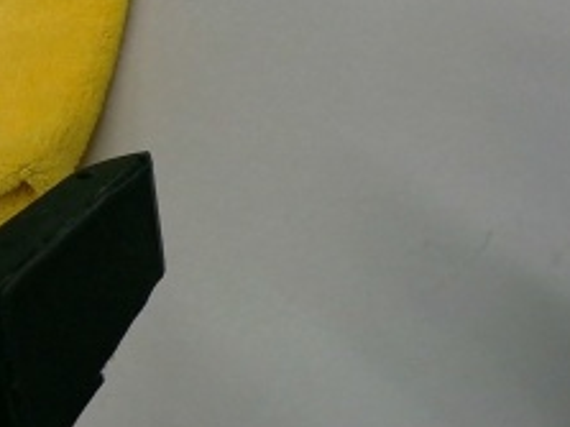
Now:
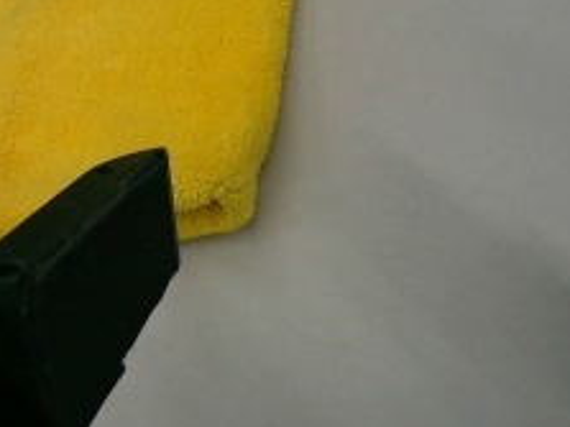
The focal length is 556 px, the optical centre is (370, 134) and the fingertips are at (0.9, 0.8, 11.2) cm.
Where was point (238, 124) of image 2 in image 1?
[50, 123]
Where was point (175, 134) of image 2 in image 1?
out of view
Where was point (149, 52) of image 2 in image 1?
out of view
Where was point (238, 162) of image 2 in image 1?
[45, 151]
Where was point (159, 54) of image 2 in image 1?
out of view
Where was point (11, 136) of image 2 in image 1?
out of view
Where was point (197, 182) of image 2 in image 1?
[5, 166]
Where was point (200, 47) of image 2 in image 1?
[32, 72]
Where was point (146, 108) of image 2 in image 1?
out of view
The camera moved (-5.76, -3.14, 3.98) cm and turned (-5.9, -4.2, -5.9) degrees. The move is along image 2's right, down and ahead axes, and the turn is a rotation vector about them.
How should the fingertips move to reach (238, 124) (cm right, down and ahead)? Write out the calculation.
Same point in image 1: (50, 123)
Lens distortion: small
With the camera's turn undone = (50, 123) rotated by (5.9, 4.2, 5.9) degrees = (105, 37)
Disparity in x = 105 - 238 = -133 px
Pixels from centre = 105 - 370 = -265 px
Depth = (focal length * move right - pixels from centre * move ahead) / disparity = (556 * (-5.76) - (-265) * 3.98) / (-133) = (-3202.56 - (-1054.7)) / (-133) = -2147.86 / (-133) = 16.1 cm
Right of the camera = (x - centre x) * depth / focal length = (238 - 370) * 16.1 / 556 = -3.8 cm
Down from the camera = (y - centre y) * depth / focal length = (124 - 134) * 16.1 / 556 = -0.3 cm
From the fingertips = (right, down, depth) - fingertips = (-3.8, -0.3, 16.1) - (0.9, 0.8, 11.2) = (-4.7, -1.1, 4.9) cm
Between the fingers? no
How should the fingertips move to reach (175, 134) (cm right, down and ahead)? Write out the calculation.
Same point in image 1: out of view, so can't triangulate
Depth by eye ~ 16.1 cm
Right of the camera = (x - centre x) * depth / focal length = (175 - 370) * 16.1 / 556 = -5.6 cm
Down from the camera = (y - centre y) * depth / focal length = (134 - 134) * 16.1 / 556 = 0.0 cm
From the fingertips = (right, down, depth) - fingertips = (-5.6, 0.0, 16.1) - (0.9, 0.8, 11.2) = (-6.5, -0.8, 4.9) cm
Between the fingers? no
